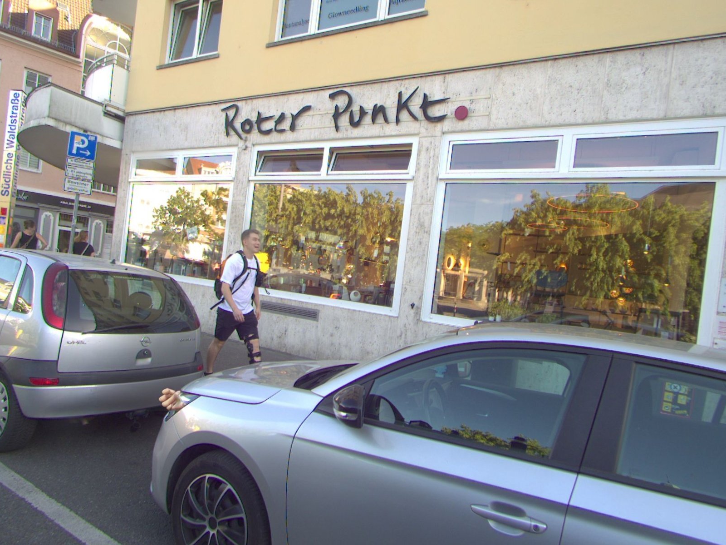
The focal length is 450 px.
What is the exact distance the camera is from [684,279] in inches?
307

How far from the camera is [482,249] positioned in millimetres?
11516

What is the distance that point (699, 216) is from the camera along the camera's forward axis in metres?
7.25

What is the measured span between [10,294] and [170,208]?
7786mm

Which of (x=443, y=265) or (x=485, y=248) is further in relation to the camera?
(x=485, y=248)

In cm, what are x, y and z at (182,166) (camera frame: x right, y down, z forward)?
(-375, -210, 915)

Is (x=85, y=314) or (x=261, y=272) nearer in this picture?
(x=85, y=314)

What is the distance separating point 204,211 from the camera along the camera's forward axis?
1510 centimetres

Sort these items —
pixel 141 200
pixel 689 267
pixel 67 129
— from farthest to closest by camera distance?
pixel 141 200, pixel 67 129, pixel 689 267

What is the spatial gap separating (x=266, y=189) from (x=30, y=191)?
21.2 m

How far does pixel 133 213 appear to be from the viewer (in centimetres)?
1001

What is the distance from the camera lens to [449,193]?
6.79 meters

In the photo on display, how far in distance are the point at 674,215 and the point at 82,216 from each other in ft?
88.0

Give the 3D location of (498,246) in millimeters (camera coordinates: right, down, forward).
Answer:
(3367, -619, 11356)

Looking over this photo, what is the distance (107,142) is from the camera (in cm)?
982

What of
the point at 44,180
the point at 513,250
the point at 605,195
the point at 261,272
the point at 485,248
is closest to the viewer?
the point at 261,272

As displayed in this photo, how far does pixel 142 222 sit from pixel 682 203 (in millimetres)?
11211

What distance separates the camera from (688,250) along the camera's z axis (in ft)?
25.8

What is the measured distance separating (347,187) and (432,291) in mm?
2364

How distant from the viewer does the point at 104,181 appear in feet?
49.6

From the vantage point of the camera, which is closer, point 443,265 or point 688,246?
point 443,265

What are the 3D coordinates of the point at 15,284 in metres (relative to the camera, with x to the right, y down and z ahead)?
(-2.64, 0.09, 3.28)

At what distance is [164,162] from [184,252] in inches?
115
